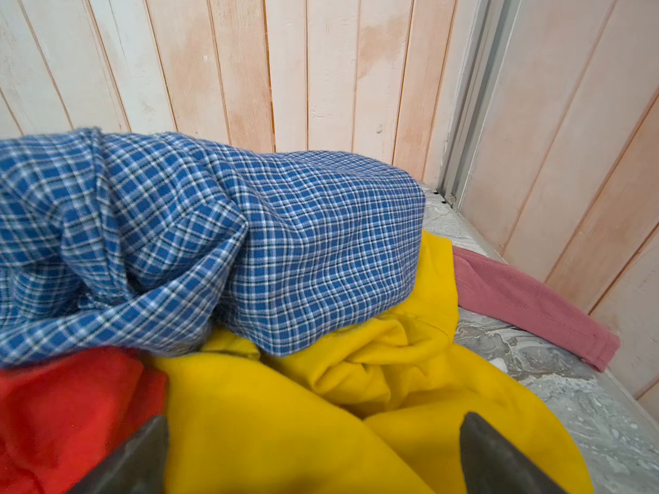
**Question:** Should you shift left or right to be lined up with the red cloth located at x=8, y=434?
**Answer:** Pretty sure it's left.

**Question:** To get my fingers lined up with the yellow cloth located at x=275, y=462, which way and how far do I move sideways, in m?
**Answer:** Around 0.012 m to the left.

